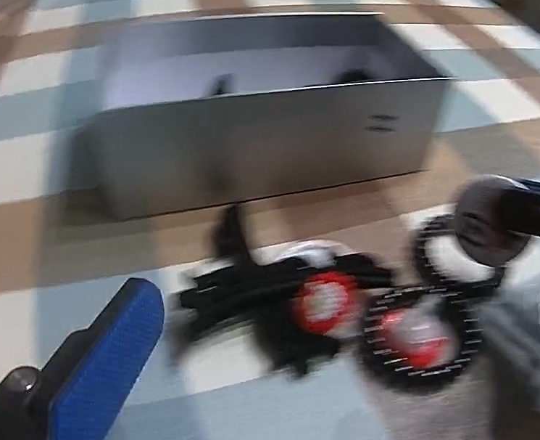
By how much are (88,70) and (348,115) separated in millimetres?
230

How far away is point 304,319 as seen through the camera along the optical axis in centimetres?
16.7

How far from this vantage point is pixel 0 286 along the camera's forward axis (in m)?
0.186

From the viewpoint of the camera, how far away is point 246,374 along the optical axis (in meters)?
0.168

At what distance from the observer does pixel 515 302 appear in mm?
190

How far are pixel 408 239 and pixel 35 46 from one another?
366 mm

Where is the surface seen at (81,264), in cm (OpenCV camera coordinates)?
(-9.0, 2.3, 20.0)

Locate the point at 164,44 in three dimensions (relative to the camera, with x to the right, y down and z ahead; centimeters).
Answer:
(-6.7, -10.4, 25.3)

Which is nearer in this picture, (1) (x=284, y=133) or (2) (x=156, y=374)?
(2) (x=156, y=374)

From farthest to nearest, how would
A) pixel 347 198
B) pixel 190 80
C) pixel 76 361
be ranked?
1. pixel 190 80
2. pixel 347 198
3. pixel 76 361

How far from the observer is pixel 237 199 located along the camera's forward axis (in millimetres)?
231

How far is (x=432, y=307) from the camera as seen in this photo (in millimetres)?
186

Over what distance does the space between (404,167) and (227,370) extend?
0.154 m

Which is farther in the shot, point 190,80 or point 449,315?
point 190,80

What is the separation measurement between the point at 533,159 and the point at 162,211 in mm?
245

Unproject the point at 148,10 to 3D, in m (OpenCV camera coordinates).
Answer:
(-0.135, -0.211, 0.420)

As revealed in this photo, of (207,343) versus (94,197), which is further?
(94,197)

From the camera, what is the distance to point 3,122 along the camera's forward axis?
0.275m

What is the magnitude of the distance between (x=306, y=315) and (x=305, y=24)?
190 millimetres

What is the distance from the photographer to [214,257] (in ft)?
0.684

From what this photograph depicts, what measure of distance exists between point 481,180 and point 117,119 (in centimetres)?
16.1

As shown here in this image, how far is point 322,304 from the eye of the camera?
16.4cm

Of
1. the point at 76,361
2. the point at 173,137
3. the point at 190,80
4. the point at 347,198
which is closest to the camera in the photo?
the point at 76,361
